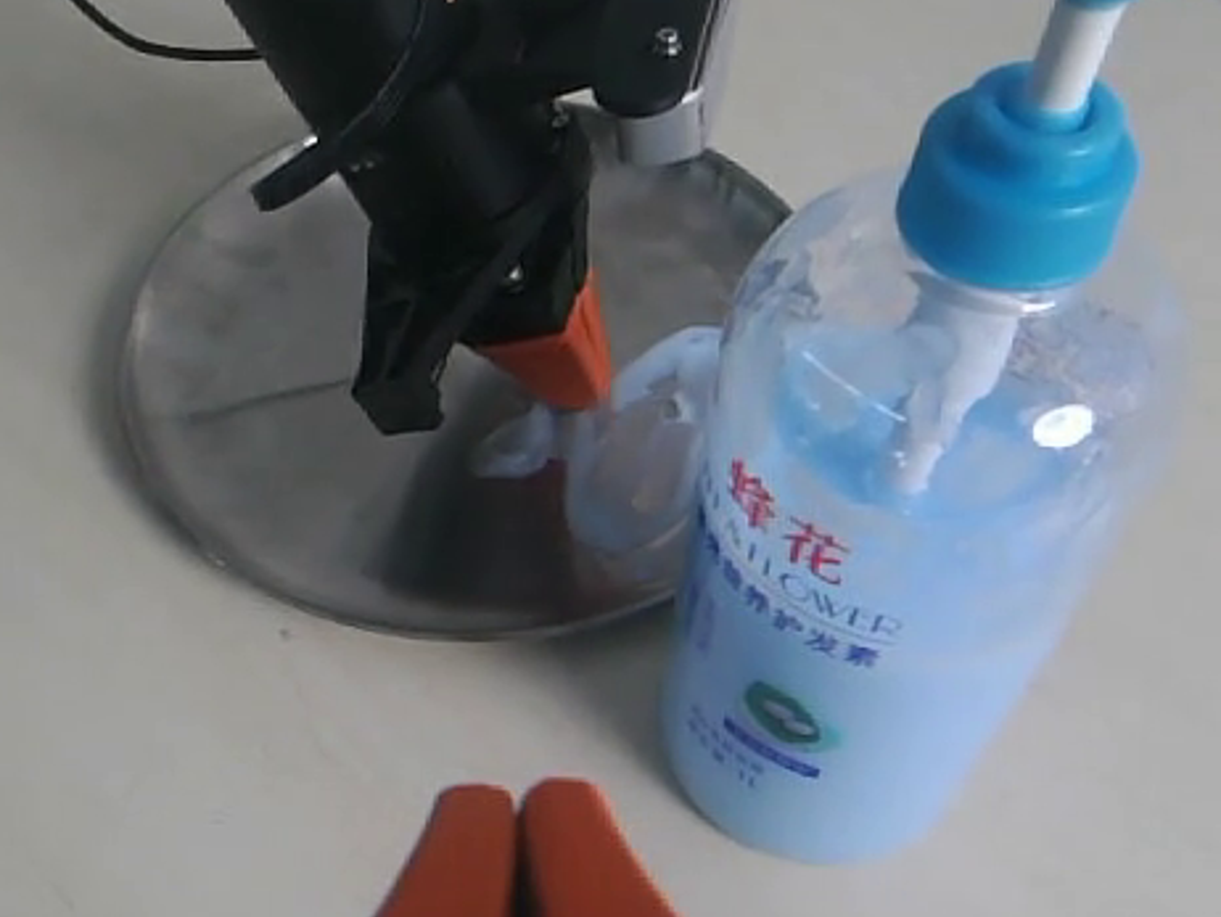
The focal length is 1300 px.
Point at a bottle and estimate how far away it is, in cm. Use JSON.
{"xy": [947, 387], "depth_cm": 23.2}
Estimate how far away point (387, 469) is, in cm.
44.8
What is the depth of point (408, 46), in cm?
32.1
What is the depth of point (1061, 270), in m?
0.218
